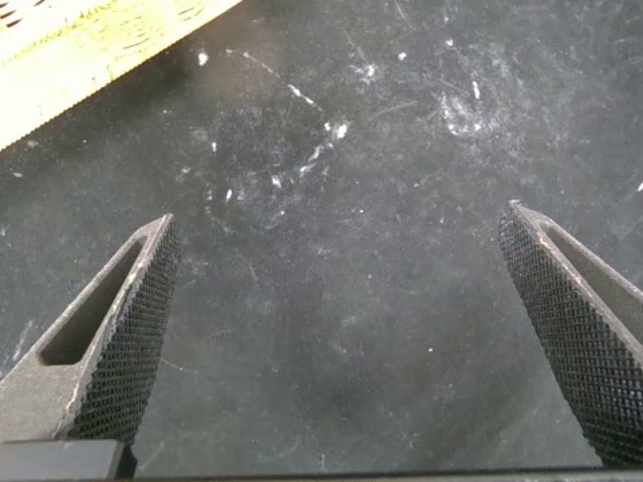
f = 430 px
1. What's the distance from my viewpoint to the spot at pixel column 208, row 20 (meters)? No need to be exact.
Maybe 0.25 m.
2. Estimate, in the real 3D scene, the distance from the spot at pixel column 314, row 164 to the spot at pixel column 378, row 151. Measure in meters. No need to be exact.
About 0.04 m.
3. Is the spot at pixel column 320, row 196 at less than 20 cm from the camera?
No
